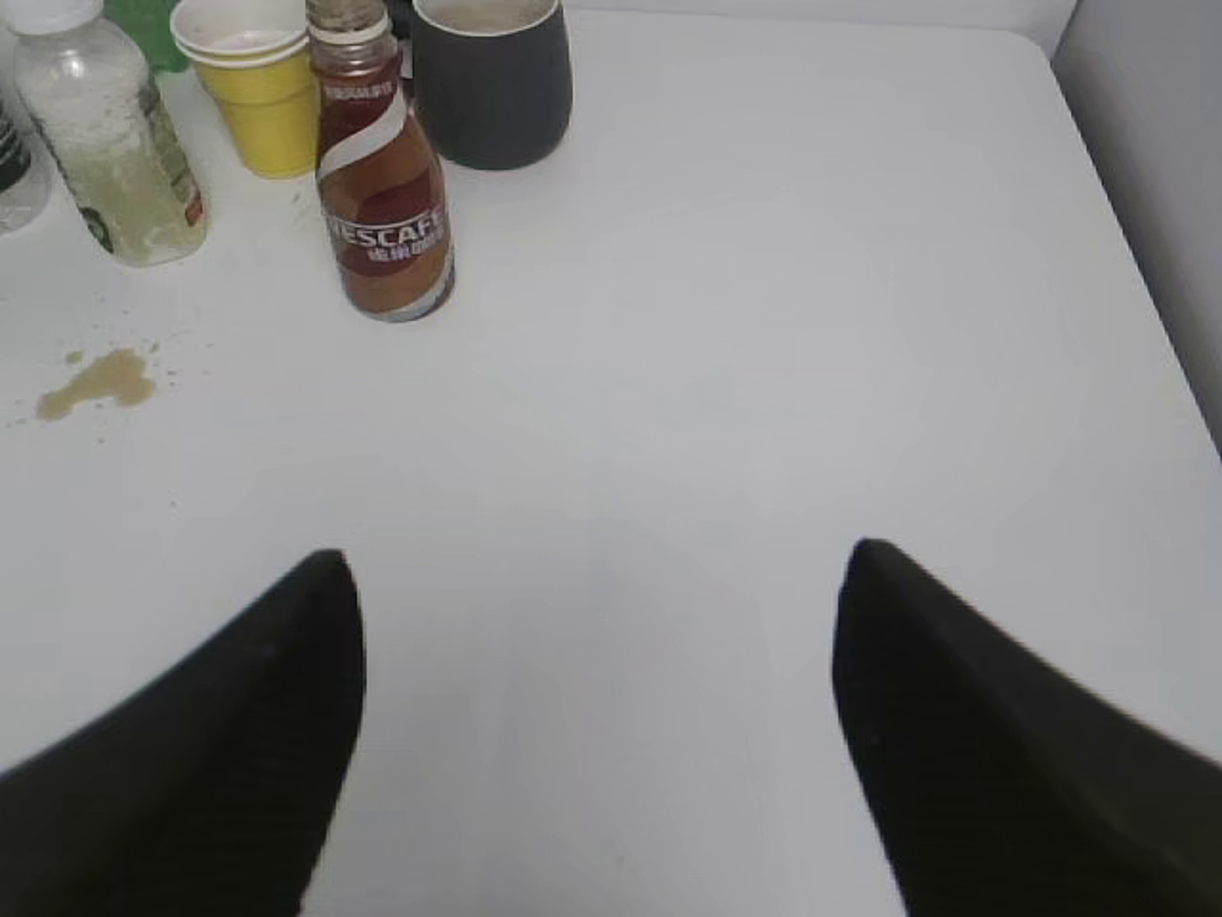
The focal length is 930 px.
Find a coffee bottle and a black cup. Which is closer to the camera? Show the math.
Coffee bottle: pixel (379, 170), depth ≈ 39.6 cm
Black cup: pixel (489, 58), depth ≈ 47.7 cm
Depths: 39.6 < 47.7
Closer to the camera: coffee bottle
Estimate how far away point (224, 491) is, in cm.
39.9
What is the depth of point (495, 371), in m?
0.443
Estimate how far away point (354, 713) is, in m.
0.116
